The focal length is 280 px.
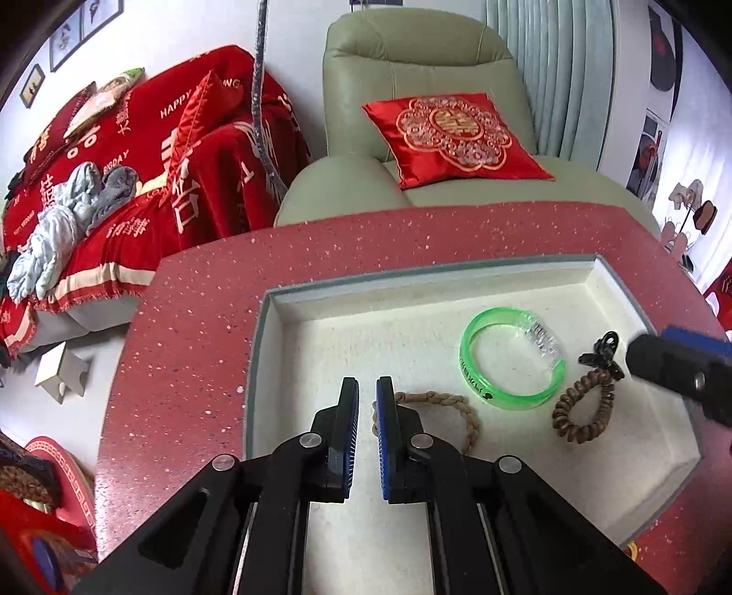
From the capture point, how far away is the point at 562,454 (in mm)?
126

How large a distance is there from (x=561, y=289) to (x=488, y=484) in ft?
0.718

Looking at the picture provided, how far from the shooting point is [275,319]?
0.189 m

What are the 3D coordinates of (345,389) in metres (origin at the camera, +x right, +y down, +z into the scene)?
(-0.009, 0.030, 0.110)

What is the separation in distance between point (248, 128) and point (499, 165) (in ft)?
2.073

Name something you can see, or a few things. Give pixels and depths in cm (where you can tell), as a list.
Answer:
- pale green armchair [412, 55]
- clear green bangle [508, 403]
- red cushion [453, 137]: 56.5 cm
- red-covered sofa [137, 160]
- shallow white tray [430, 275]: 19.5 cm
- red table [192, 366]: 19.1 cm

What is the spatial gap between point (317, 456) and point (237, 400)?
12.3 centimetres

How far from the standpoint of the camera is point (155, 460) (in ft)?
0.456

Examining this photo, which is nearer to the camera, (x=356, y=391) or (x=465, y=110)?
(x=356, y=391)

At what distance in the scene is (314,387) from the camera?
174mm

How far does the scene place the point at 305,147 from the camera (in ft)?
3.741

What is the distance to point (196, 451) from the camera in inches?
5.76

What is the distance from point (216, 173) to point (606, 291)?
669mm

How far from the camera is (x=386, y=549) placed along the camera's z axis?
10.7 cm

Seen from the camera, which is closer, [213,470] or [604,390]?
[213,470]

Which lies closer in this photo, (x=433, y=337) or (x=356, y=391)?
(x=356, y=391)

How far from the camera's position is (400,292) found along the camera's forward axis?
0.660 ft

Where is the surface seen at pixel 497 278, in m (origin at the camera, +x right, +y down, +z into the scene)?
(0.100, -0.027, 0.203)
